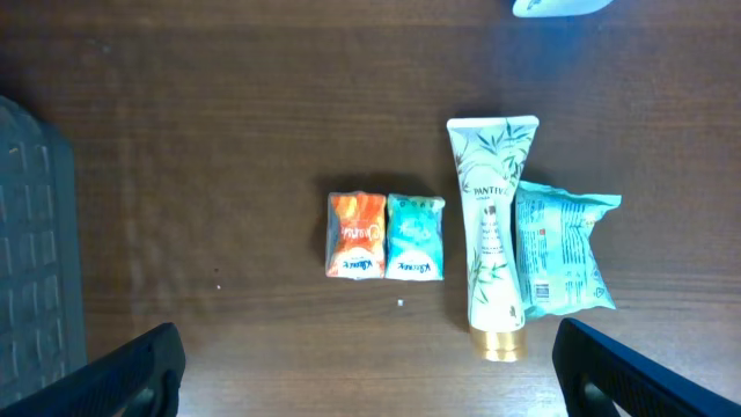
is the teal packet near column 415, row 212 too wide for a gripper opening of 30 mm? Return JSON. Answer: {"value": true}
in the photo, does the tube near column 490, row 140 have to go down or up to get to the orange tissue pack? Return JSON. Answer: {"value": "down"}
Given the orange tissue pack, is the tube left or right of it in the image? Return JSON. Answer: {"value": "right"}
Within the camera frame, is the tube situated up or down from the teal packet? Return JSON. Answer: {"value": "up"}
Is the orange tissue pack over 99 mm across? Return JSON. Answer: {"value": false}
